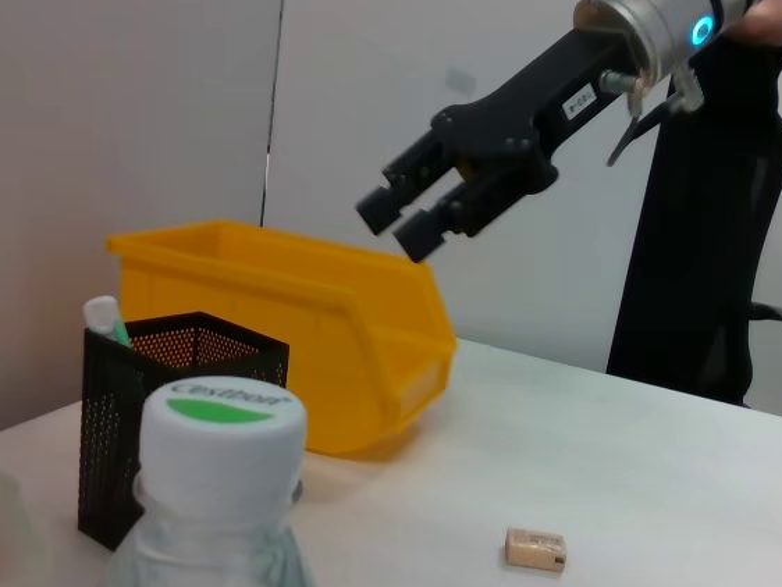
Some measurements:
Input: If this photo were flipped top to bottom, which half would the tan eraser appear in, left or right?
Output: right
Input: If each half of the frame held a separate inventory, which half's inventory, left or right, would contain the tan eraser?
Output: right
